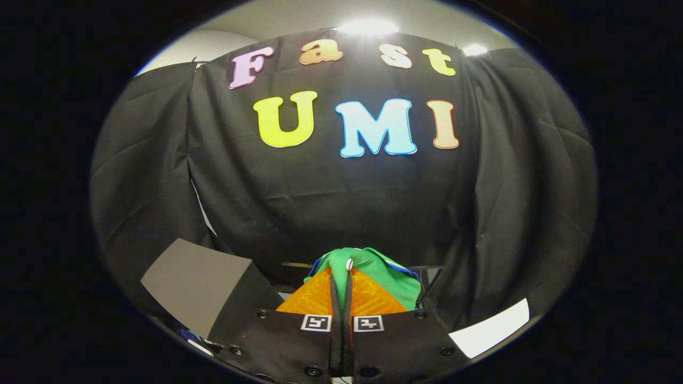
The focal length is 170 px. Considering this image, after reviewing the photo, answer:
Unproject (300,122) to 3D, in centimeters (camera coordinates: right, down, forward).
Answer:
(-21.8, -41.5, 73.3)

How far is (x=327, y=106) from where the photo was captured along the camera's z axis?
2.300ft

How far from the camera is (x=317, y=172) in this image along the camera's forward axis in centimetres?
81.4

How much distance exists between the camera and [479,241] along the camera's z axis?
2.192 ft

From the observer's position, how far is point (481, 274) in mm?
617

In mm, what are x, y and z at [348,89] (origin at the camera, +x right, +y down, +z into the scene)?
(9, -586, 663)

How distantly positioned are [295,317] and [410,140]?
845mm

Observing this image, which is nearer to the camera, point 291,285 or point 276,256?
point 276,256

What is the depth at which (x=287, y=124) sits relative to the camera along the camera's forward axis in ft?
2.40

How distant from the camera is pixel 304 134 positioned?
29.72 inches

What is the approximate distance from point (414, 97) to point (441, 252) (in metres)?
1.08

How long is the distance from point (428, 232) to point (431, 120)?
0.72 metres

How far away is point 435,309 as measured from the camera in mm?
810

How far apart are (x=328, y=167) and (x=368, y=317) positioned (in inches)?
30.75

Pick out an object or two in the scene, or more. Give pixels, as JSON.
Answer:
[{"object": "green garment", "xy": [392, 277]}, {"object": "grey flat panel", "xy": [195, 282]}]

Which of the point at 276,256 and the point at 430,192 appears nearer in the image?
the point at 430,192

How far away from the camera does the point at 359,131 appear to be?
737 mm

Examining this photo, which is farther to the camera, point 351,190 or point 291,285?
point 291,285
